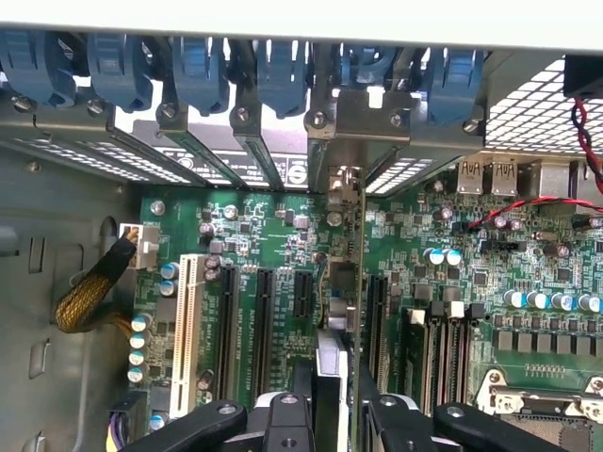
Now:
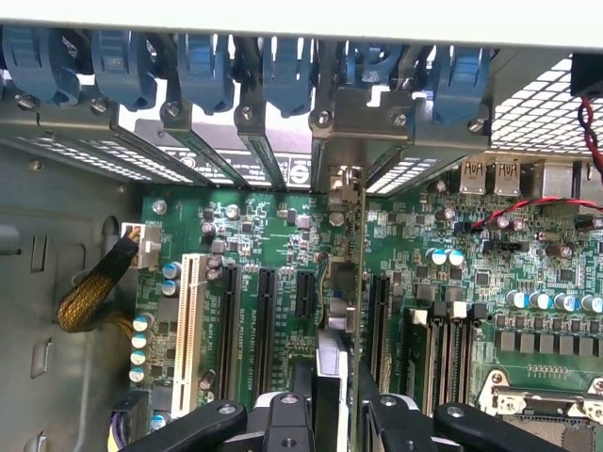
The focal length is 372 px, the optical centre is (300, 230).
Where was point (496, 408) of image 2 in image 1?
[493, 407]
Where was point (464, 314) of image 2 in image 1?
[461, 314]
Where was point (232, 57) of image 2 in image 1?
[227, 59]
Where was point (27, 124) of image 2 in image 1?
[24, 126]
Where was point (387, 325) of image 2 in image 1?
[385, 325]
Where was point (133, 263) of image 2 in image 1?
[131, 263]
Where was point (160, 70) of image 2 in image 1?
[156, 71]
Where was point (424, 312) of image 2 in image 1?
[422, 311]
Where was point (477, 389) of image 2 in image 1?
[475, 388]
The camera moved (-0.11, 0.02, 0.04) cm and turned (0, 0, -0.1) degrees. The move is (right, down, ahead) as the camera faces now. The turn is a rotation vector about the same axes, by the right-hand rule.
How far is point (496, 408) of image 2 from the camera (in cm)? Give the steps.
In image 1: (493, 407)
Lens distortion: small
Corrected for the turn = (493, 407) rotated by (0, 0, 0.1) degrees = (493, 407)
Parallax in x = 493 − 496 = -3 px, too small to triangulate
Estimated depth ≈ 19.9 cm
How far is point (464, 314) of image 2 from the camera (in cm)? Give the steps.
In image 1: (461, 314)
Lens distortion: small
Corrected for the turn = (461, 314) rotated by (0, 0, 0.1) degrees = (461, 314)
Parallax in x = 461 − 464 = -3 px, too small to triangulate
Estimated depth ≈ 18.6 cm
